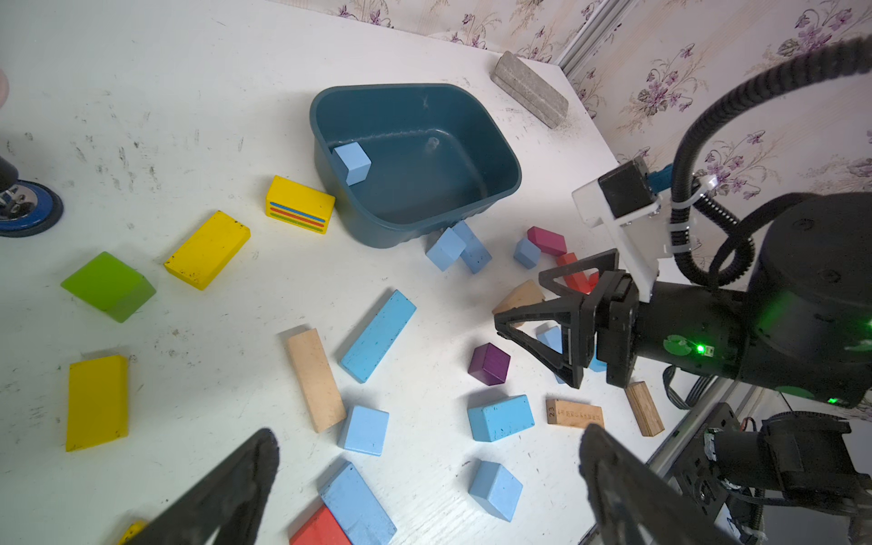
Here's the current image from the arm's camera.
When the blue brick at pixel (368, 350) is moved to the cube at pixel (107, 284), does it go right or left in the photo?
left
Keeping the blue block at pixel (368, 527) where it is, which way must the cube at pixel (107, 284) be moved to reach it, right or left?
right
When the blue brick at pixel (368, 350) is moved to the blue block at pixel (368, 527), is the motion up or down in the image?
down
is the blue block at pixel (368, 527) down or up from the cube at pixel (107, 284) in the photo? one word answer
down
